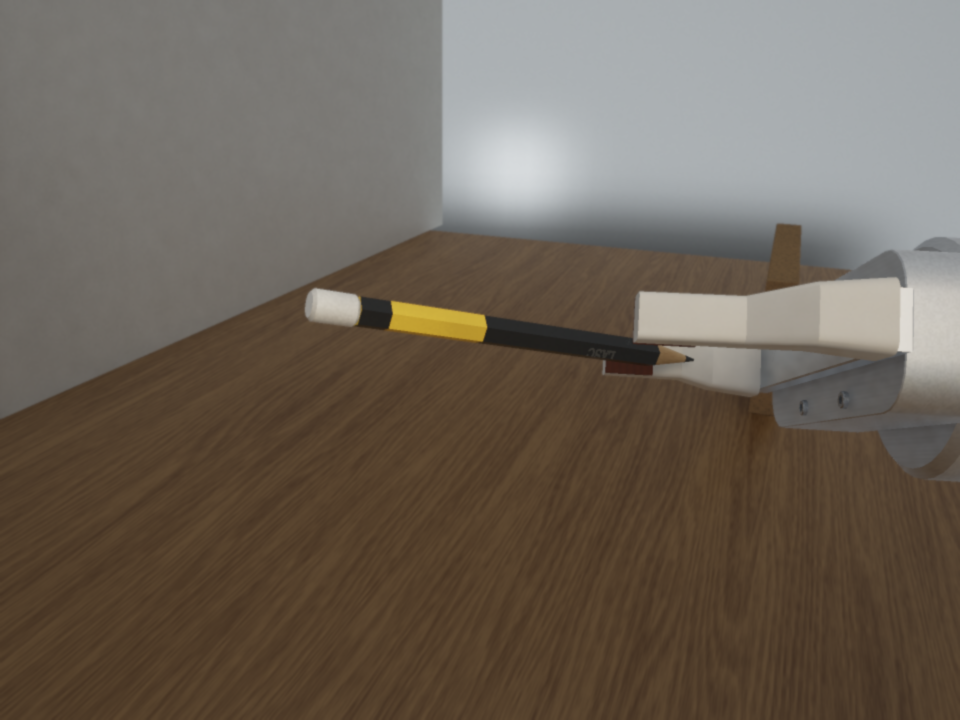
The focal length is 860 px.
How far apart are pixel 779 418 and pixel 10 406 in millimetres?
2697

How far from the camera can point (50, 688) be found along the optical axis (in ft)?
4.939

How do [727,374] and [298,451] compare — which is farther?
[298,451]

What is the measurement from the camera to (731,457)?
2.364m

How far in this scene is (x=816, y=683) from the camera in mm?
1545

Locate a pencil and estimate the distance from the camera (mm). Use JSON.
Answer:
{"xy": [480, 329], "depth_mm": 254}

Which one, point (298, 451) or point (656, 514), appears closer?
point (656, 514)

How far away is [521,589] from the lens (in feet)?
5.879

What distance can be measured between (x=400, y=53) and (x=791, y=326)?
444.7cm

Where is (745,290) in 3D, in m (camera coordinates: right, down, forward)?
(1.200, -0.314, 3.902)

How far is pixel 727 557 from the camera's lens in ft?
6.275

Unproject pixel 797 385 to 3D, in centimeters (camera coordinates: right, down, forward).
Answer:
(10.5, 0.8, 28.4)

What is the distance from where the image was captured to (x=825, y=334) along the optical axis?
19.8 centimetres

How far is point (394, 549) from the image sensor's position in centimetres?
192.2

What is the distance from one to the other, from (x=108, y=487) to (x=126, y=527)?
0.709 ft

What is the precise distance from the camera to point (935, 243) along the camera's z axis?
0.824 feet

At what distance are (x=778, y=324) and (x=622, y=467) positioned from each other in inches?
84.11

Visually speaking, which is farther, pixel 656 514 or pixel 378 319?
pixel 656 514
